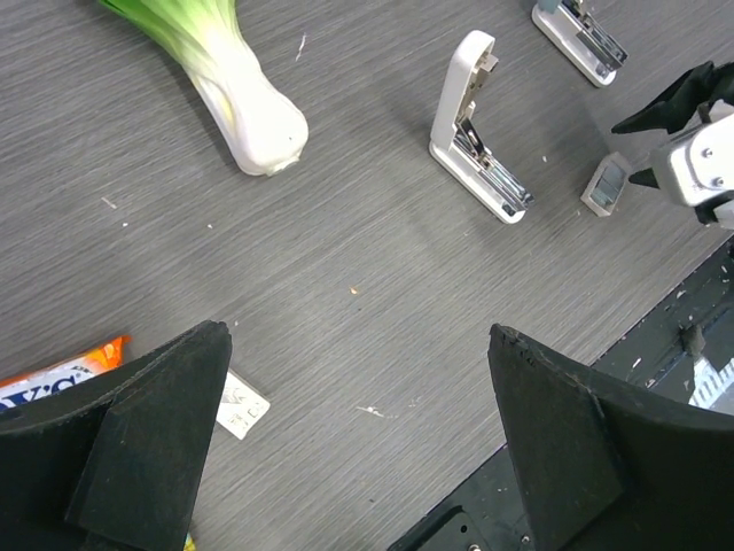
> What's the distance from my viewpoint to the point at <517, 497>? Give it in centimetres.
Around 39.3 centimetres.
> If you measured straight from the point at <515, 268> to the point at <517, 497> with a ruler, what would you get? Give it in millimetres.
Approximately 202 millimetres.
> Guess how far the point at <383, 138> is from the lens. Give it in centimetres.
Estimated at 37.1 centimetres.
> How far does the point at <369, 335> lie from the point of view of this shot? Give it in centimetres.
I'd estimate 36.0 centimetres.
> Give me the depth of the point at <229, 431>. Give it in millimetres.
Its depth is about 309 millimetres.
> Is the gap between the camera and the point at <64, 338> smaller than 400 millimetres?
yes
